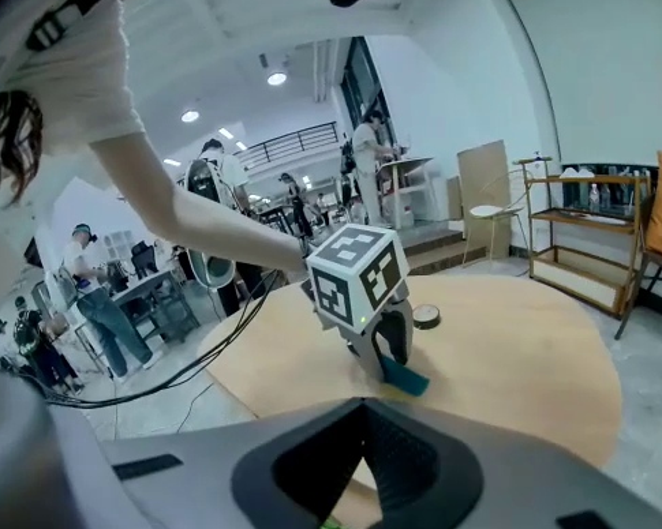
<question>Not the pixel distance, the real one: how far is the surface at [509, 398] from the surface at [298, 364]?
Options: 0.20 m | 0.34 m | 0.58 m</question>
<answer>0.34 m</answer>
<question>the surface at [412, 113] vs the surface at [369, 242], which is further away
Options: the surface at [412, 113] | the surface at [369, 242]</question>
<answer>the surface at [412, 113]</answer>
<question>Which is farther away in this picture, the surface at [509, 398] or the surface at [298, 364]?
Options: the surface at [298, 364] | the surface at [509, 398]</question>
<answer>the surface at [298, 364]</answer>
